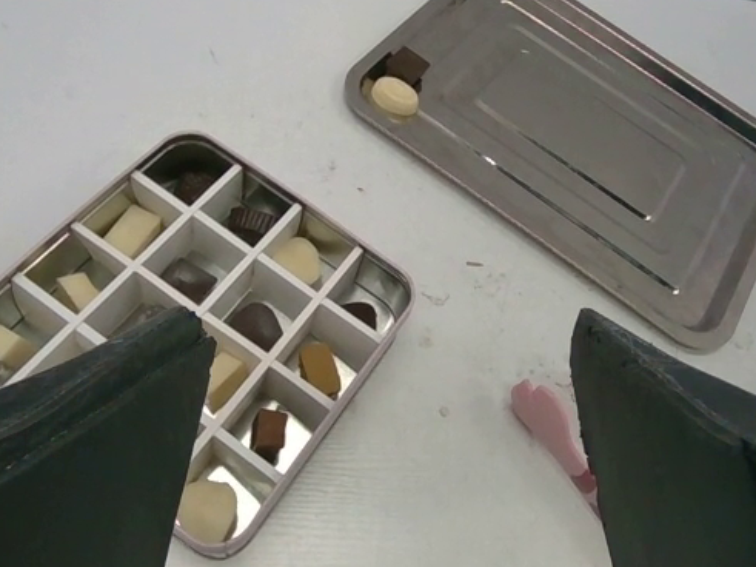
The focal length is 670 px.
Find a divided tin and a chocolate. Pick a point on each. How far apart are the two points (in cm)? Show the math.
Divided tin: pixel (378, 279), depth: about 39.9 cm
Chocolate: pixel (256, 322), depth: about 37.9 cm
Difference across the image: about 7.2 cm
Depth difference = 39.9 - 37.9 = 2.0 cm
Distance = sqrt(difference across the image^2 + depth difference^2) = sqrt(7.2^2 + 2.0^2) = 7.5 cm
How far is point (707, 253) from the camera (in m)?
0.53
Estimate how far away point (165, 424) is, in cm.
12.2
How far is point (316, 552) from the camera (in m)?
0.36
